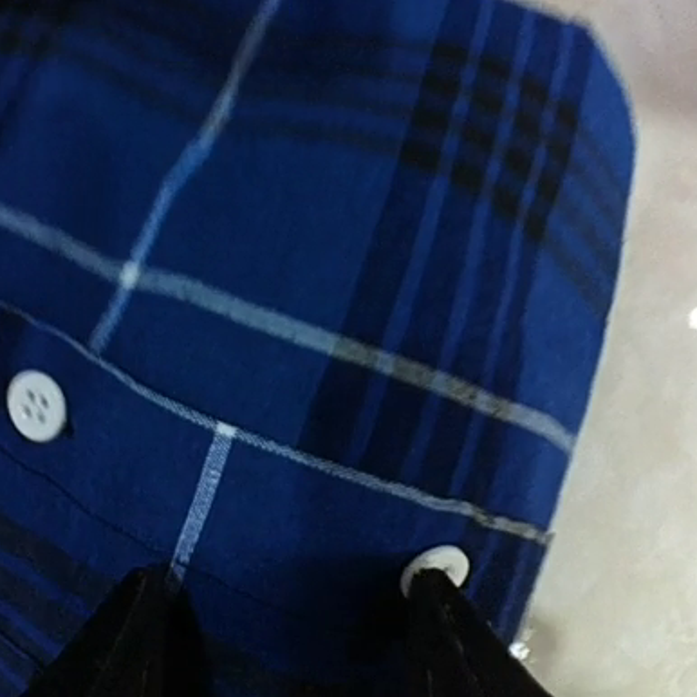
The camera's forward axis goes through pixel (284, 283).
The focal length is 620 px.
Q1. I'm trying to figure out where the white button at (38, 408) is compared to the tips of the gripper fingers. Can you give me x, y, z in mm? The axes follow the camera: x right, y up, z backward.
A1. (-44, 30, -10)

